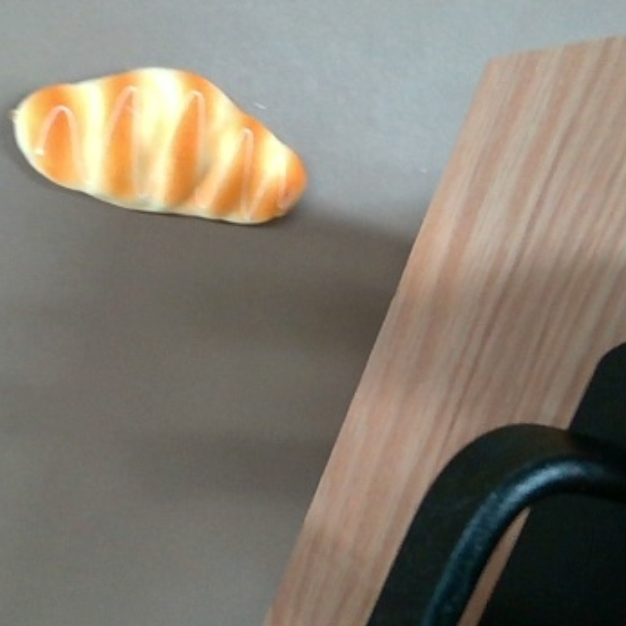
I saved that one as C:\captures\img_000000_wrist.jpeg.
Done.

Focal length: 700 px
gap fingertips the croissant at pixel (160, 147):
19.2 cm
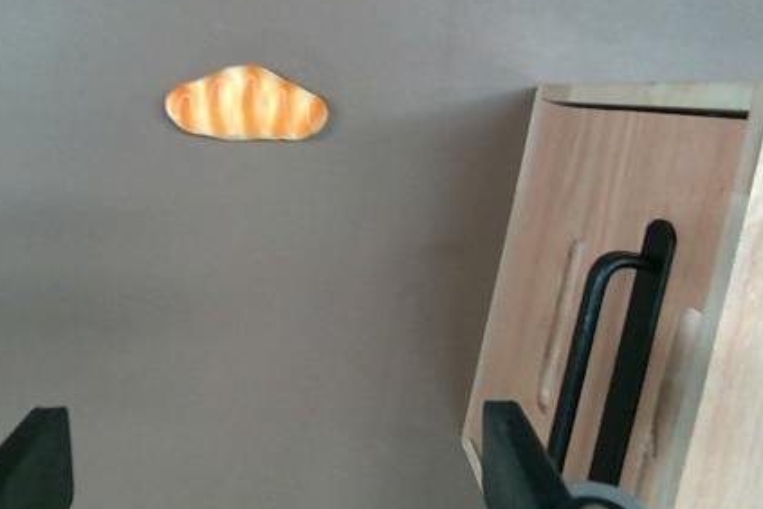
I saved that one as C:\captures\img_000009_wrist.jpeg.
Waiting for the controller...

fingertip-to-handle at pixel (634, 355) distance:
28.0 cm
